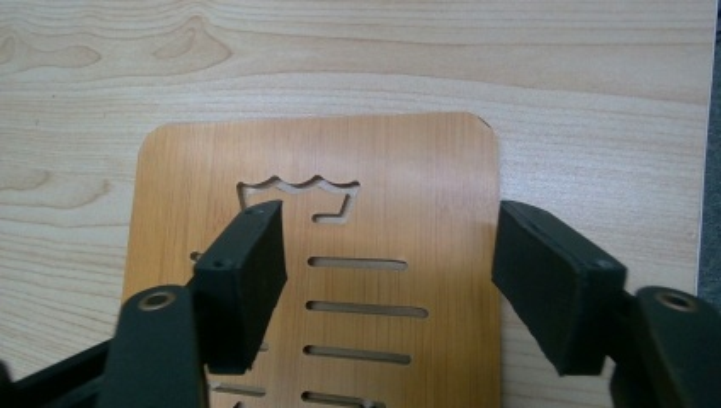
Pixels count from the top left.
farther from lens, the spot at pixel (245, 152) or the spot at pixel (24, 92) = the spot at pixel (24, 92)
depth reading for the spot at pixel (211, 92) = 152 mm
the spot at pixel (529, 233) distance from the spot at pixel (378, 111) = 75 mm
more distant: the spot at pixel (323, 45) or the spot at pixel (529, 233) = the spot at pixel (323, 45)
the spot at pixel (160, 60) depth = 160 mm
